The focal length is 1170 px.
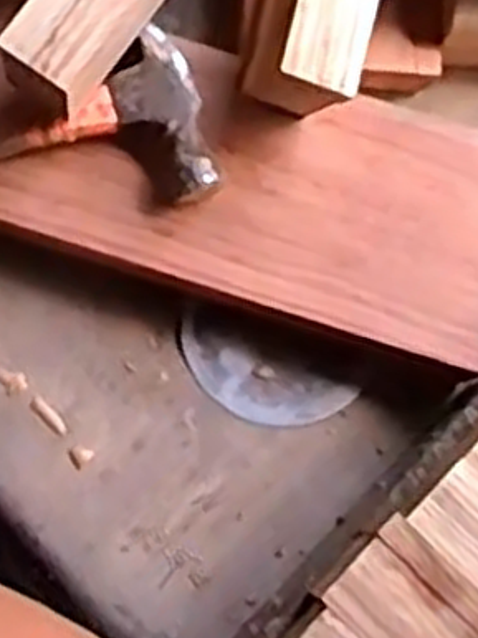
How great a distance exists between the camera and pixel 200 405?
2.242ft

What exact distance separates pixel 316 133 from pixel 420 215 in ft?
0.245

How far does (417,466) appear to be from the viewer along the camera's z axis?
2.104 ft

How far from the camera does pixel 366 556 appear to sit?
585mm

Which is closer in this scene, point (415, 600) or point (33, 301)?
point (415, 600)

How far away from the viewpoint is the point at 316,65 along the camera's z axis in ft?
1.997

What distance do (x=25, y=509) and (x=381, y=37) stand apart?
347 millimetres

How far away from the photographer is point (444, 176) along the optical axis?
2.187 feet

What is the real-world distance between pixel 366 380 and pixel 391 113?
156 mm

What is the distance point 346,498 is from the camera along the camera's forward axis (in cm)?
68.6

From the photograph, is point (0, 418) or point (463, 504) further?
point (0, 418)

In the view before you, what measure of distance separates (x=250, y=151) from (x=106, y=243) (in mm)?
97

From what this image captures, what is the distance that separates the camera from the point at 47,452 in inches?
26.53

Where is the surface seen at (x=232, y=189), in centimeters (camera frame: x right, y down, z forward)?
(-0.4, -7.3, 65.6)

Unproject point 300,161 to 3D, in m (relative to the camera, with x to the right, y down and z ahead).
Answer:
(0.034, -0.089, 0.662)

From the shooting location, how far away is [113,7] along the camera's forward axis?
0.582 meters

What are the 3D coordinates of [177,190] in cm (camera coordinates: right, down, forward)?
(-3.4, -7.1, 64.2)

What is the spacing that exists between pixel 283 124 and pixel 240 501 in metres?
0.217

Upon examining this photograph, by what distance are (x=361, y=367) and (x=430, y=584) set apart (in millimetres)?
141

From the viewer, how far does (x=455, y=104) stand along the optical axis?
2.395 feet
